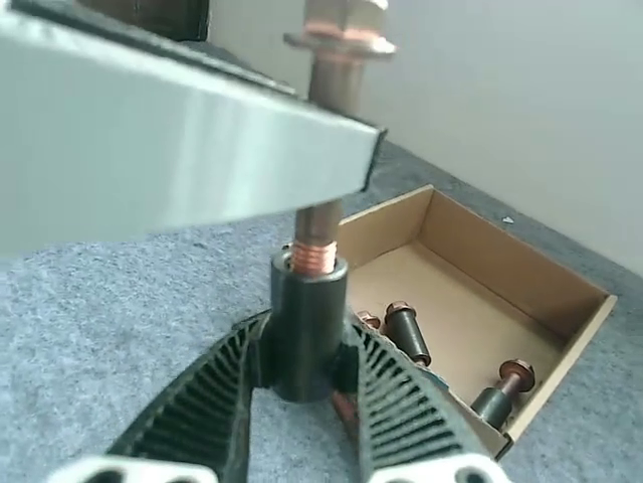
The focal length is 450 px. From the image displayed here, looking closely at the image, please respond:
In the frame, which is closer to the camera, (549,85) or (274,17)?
(549,85)

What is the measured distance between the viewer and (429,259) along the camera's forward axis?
1.199 ft

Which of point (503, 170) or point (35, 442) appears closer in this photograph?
point (35, 442)

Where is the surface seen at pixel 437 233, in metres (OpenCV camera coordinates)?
(0.084, -0.006, 0.365)

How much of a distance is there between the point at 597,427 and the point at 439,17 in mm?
387

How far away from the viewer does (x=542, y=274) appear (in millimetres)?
314

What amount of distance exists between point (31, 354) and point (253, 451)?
0.125 meters

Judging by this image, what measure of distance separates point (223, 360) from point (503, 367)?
0.719 feet

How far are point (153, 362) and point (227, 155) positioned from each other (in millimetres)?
209

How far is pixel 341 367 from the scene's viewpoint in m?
0.114

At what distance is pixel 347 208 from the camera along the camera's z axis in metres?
0.408

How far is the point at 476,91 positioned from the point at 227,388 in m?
0.439

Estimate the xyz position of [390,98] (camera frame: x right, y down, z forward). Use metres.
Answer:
(0.066, -0.166, 0.526)

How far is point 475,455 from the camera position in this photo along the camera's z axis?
7.7 cm

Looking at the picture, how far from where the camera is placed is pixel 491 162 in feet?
1.547

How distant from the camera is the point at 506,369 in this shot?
0.270 m

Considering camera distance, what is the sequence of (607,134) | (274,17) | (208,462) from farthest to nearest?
(274,17) > (607,134) > (208,462)

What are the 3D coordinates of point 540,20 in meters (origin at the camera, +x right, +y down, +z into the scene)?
(0.181, -0.194, 0.399)

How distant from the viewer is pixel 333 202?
100mm

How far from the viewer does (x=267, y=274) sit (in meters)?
0.317

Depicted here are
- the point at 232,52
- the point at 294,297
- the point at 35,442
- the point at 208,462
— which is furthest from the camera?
the point at 232,52

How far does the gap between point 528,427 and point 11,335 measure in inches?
11.27

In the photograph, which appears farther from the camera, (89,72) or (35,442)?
(35,442)
